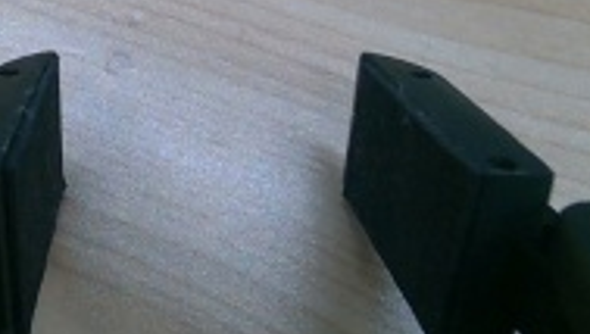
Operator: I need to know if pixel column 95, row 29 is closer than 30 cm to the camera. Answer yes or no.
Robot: Yes
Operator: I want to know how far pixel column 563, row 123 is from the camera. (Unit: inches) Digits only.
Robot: 5.3
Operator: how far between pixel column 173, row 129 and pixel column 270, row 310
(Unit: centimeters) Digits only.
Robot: 3.4
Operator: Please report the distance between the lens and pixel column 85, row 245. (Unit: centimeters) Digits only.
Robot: 10.8
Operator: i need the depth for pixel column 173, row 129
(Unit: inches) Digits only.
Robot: 4.7
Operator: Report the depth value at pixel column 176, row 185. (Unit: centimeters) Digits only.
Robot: 11.5
